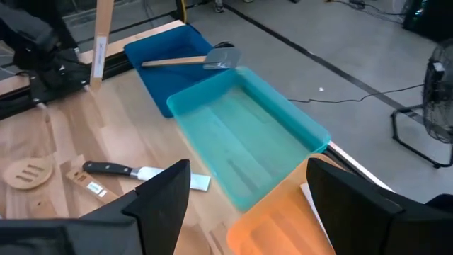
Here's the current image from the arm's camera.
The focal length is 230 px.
| fingertips to the orange bin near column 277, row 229 | 27.0 centimetres |
| the utensil handle near column 93, row 167 lateral side relative to the gripper | Left |
| the steel knife from gripper fingertips | 34.4 centimetres |
